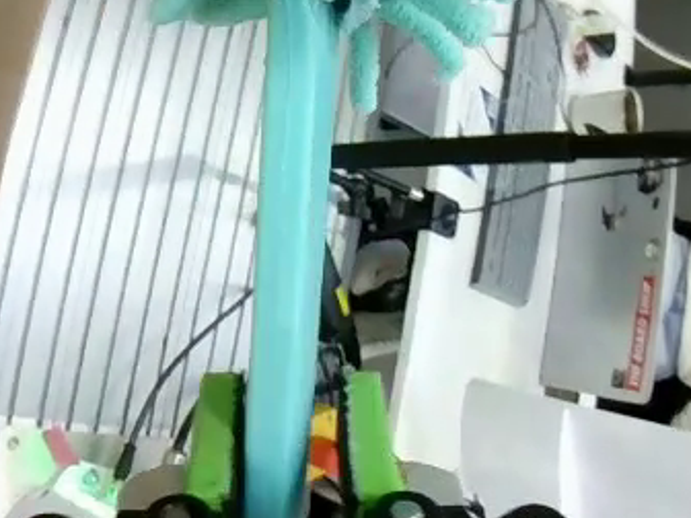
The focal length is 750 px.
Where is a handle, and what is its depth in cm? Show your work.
Location: (288, 327)
Opposite edges: (254, 316), (317, 320)
Span in pixels = sqrt((317 - 254)^2 + (320 - 316)^2) = 63 px
Actual span: about 1.0 cm
Distance from the camera = focal length * actual span / span in pixels = 750 * 1.0 / 63 = 11.9 cm
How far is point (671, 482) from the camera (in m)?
0.539
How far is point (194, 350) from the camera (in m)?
0.742
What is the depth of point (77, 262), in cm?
65.7
